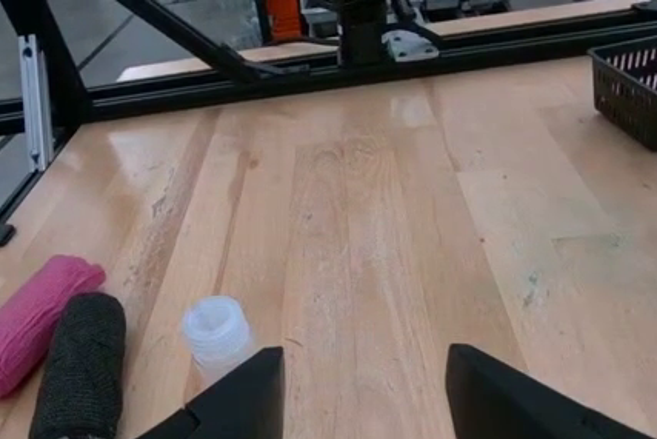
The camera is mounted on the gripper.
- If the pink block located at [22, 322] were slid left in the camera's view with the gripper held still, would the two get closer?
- No
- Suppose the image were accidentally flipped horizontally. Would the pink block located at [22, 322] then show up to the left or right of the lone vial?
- Right
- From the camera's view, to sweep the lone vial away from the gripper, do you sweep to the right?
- No
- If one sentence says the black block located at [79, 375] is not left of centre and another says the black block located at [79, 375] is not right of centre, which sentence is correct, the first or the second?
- The second
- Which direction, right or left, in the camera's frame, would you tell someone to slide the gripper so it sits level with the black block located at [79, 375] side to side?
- Left
